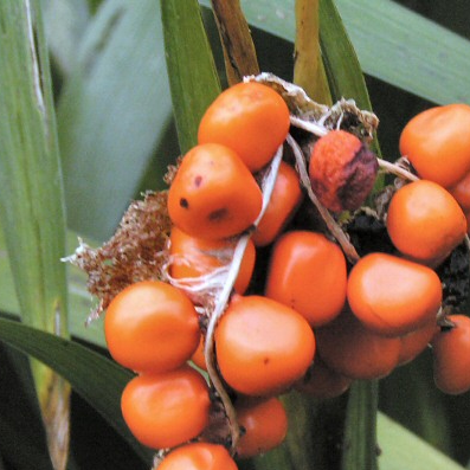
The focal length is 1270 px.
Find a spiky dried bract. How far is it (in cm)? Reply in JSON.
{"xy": [128, 251], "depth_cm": 12.3}
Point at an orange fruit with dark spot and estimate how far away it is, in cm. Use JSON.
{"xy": [263, 346], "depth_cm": 11.0}
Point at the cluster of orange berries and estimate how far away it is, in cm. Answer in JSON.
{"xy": [297, 284], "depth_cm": 11.5}
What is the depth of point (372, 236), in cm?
12.4
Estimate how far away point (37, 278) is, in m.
0.154
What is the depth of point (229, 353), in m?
0.111
